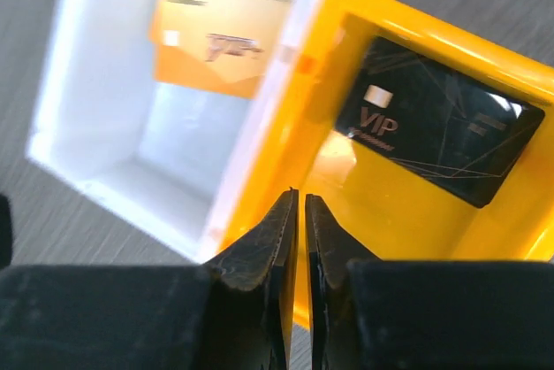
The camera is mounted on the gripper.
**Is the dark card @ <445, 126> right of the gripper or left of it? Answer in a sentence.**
Horizontally, the dark card @ <445, 126> is offset from the gripper to the right.

